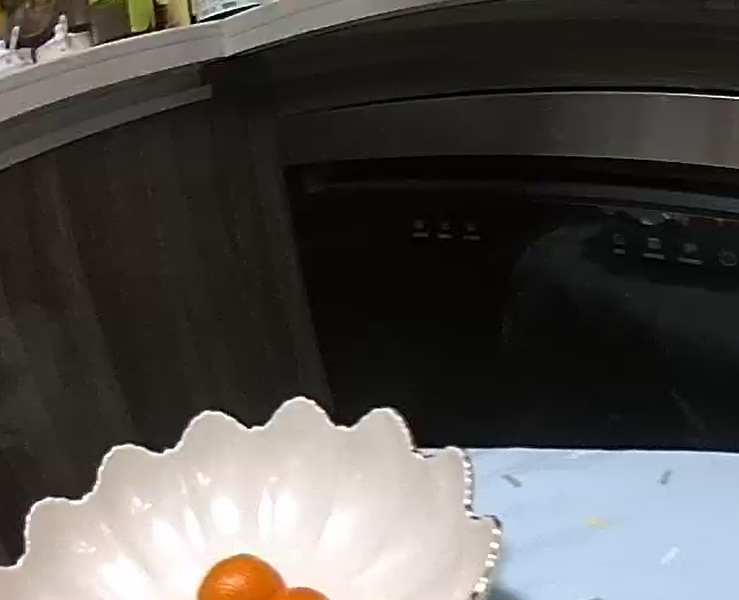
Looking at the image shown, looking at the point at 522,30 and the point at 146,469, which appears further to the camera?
the point at 522,30

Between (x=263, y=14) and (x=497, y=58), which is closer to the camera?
(x=497, y=58)

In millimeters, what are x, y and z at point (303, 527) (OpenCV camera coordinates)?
(-41, 128, 392)

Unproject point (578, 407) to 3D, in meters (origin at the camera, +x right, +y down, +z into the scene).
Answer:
(0.176, 0.090, 0.572)

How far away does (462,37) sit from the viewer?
20.61 inches

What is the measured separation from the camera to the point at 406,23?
0.554m

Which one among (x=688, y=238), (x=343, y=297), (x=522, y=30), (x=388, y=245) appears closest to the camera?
(x=688, y=238)

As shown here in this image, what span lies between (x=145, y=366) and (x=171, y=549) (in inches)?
12.15

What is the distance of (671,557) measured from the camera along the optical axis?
32.2cm

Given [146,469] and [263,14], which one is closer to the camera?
[146,469]

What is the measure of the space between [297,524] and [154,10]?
2.435ft

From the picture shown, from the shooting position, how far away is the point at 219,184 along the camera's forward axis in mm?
718

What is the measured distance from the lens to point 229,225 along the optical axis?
0.732m

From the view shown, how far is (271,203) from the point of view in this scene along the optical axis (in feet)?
2.428

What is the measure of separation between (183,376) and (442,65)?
0.388m

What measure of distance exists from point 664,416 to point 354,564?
0.950 feet

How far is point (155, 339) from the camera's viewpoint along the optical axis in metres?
0.679

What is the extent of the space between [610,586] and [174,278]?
20.42 inches

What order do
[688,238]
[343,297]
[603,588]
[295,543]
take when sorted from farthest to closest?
[343,297] > [688,238] > [295,543] > [603,588]

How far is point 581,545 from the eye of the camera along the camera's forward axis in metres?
0.347

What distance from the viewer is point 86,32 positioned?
0.831 metres

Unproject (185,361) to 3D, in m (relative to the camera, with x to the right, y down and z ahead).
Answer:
(-0.190, 0.053, 0.710)

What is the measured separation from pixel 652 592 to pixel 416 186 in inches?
15.78
